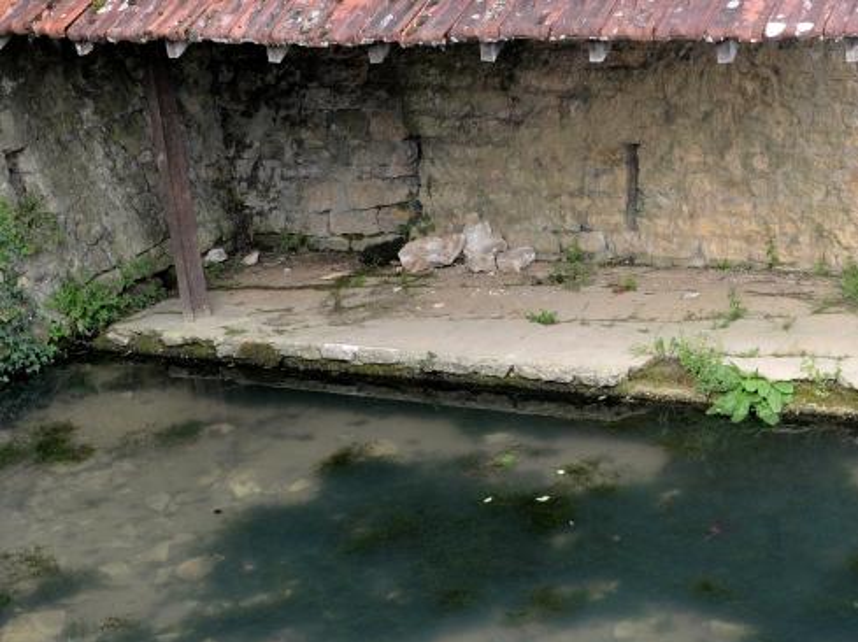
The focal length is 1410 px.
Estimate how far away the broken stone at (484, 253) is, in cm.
1057.0
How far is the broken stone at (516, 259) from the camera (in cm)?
1050.0
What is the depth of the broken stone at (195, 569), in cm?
696.1
